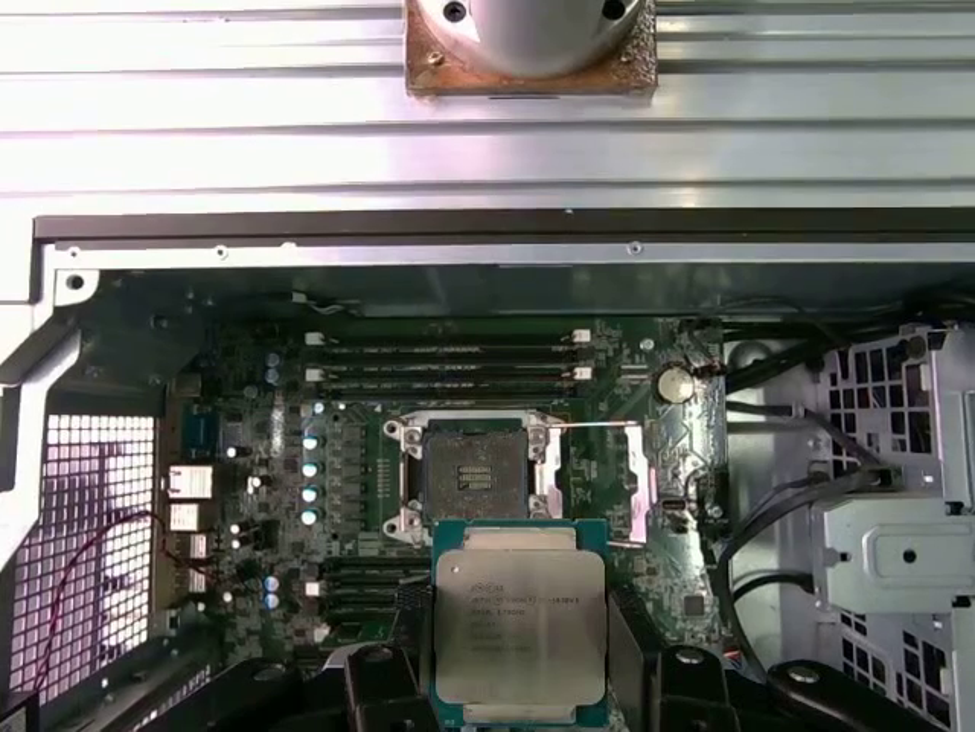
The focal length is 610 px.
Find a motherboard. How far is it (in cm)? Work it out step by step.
Pixel: (357, 433)
Opposite edges: (216, 499), (723, 466)
Size in pixels = sqrt((723 - 216)**2 + (499 - 466)**2) = 508 px
Physical size ~ 28.6 cm
Distance from the camera = focal length * physical size / size in pixels = 610 * 28.6 / 508 = 34.3 cm
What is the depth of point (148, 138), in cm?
37.3
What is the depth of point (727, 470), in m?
0.339
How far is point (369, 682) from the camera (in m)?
0.100
